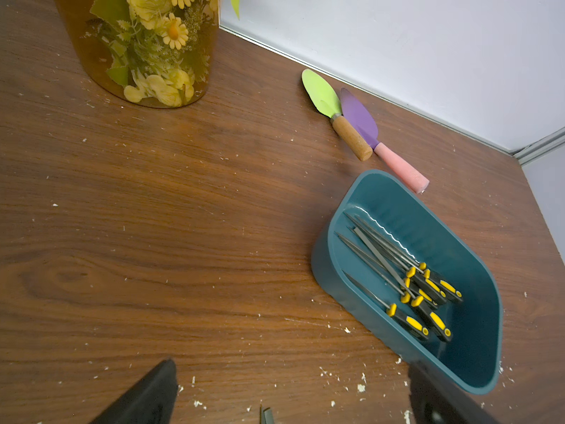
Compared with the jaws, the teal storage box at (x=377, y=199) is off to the right.
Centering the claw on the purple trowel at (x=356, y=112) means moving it 5 inches right and 3 inches up.
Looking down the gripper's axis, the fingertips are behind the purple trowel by 16 inches.
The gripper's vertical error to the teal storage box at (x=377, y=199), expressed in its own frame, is 1 inch down.
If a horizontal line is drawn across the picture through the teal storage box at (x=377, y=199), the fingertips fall below it.
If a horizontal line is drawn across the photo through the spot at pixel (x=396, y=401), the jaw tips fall above it.
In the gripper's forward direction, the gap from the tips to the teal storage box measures 10 inches.
